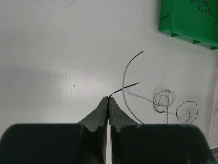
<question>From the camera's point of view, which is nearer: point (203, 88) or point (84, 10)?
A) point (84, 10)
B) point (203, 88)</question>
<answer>A</answer>
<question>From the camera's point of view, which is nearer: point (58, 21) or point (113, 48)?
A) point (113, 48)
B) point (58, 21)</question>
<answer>B</answer>
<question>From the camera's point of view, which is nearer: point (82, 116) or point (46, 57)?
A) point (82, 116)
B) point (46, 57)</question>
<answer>B</answer>
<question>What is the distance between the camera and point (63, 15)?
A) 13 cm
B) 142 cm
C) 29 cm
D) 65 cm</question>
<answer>C</answer>
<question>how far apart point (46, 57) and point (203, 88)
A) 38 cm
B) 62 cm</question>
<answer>B</answer>
